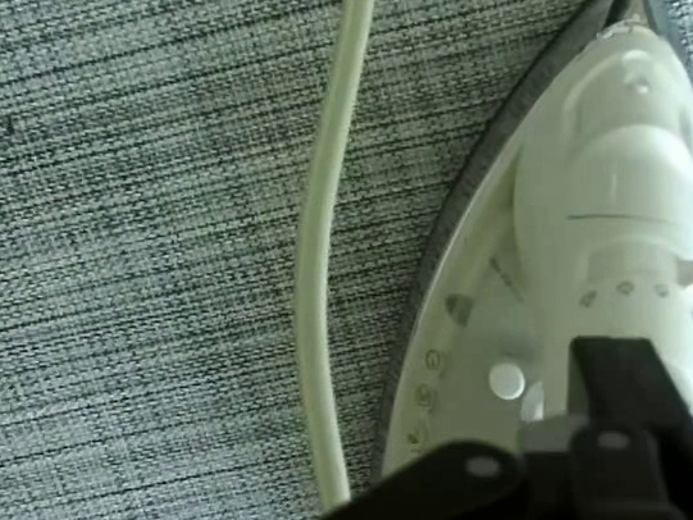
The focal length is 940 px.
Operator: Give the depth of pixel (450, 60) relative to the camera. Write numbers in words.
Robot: twenty-nine centimetres
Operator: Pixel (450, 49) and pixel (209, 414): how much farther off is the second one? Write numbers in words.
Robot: four centimetres
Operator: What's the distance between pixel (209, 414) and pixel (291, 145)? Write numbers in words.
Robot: ten centimetres
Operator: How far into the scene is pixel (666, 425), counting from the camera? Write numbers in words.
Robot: thirteen centimetres
